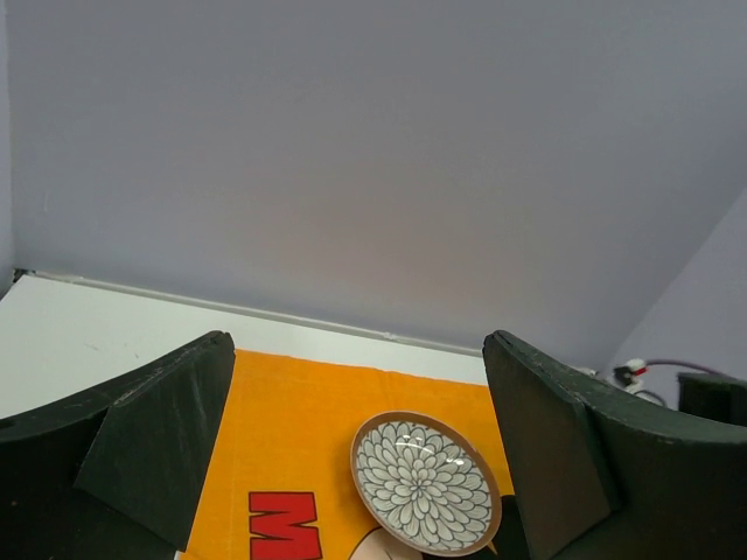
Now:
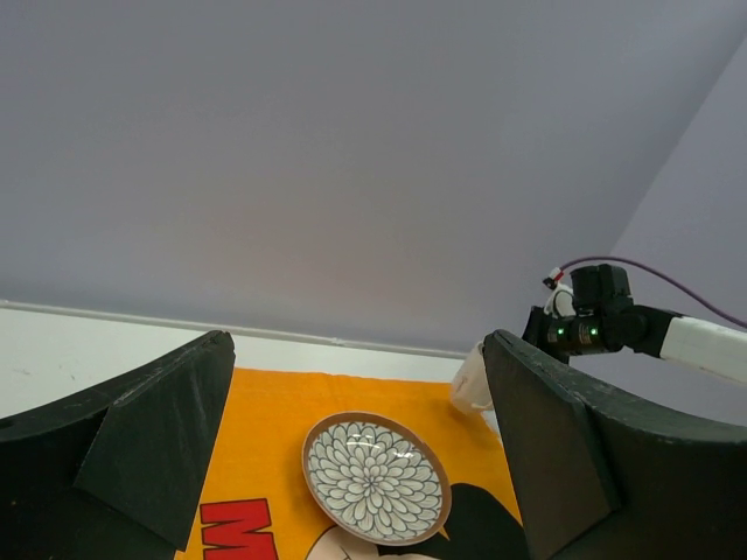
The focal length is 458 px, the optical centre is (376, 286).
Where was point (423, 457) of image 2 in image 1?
[473, 465]
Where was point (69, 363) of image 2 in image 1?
[134, 341]
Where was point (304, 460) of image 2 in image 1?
[352, 457]
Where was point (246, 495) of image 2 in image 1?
[294, 487]
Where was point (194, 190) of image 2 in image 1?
[258, 178]
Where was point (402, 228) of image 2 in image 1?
[465, 224]
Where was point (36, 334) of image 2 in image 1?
[106, 311]
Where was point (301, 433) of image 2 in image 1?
[351, 429]
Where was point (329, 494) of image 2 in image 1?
[376, 494]
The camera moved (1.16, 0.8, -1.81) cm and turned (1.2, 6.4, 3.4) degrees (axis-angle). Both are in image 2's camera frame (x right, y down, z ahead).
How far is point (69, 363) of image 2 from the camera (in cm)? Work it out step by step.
In image 1: (134, 341)
Lens distortion: small
With the camera's turn undone = (134, 341) rotated by (-1.2, -6.4, -3.4) degrees = (68, 372)
Disparity in y = 372 − 363 = 9 px, too small to triangulate
Depth by eye ≈ 60.4 cm
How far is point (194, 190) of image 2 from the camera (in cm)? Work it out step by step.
In image 1: (258, 178)
Lens distortion: small
With the camera's turn undone = (258, 178) rotated by (-1.2, -6.4, -3.4) degrees = (196, 193)
Disparity in y = 193 − 190 = 3 px, too small to triangulate
Depth by eye ≈ 67.7 cm
